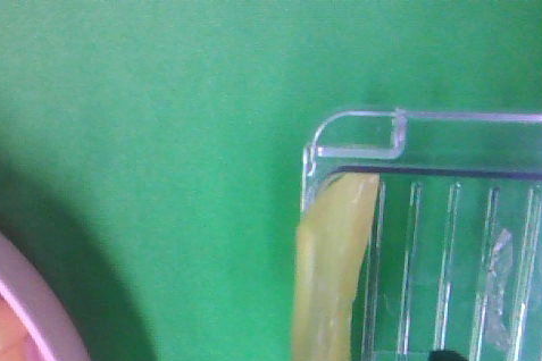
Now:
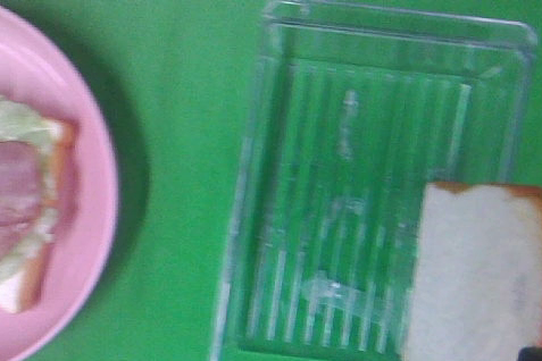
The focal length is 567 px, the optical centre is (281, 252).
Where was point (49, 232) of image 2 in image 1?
out of view
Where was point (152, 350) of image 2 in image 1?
out of view
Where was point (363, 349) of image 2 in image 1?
out of view
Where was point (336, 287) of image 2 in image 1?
out of view
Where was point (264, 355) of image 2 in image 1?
out of view
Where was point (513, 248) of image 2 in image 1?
out of view
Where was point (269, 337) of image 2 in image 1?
out of view
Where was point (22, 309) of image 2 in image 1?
out of view
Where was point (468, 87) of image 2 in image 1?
out of view
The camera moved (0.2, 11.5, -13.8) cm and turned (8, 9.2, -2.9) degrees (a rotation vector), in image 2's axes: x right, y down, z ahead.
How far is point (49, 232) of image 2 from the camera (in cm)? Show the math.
In image 1: out of view, so can't triangulate
Depth ≈ 31.2 cm
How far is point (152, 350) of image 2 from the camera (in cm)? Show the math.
In image 1: out of view, so can't triangulate
Depth ≈ 33.8 cm
